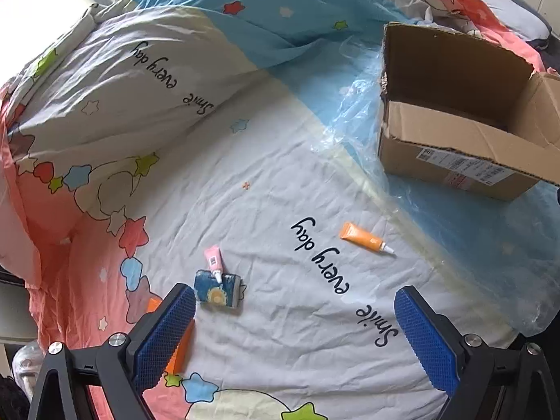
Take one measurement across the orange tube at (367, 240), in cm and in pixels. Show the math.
Physical size ≈ 8.0 cm
Edges: (342, 228), (395, 255)
Size in the image = √((395 − 342)² + (255 − 228)²) = 59 px
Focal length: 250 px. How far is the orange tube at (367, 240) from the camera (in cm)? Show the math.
Depth = focal length × physical size / size in the image = 250 × 8.0 / 59 = 33.9 cm
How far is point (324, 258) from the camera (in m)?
0.329
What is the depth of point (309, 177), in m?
0.369
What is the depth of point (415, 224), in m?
0.315
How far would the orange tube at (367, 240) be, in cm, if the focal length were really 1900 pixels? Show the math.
Depth = focal length × physical size / size in the image = 1900 × 8.0 / 59 = 257.6 cm
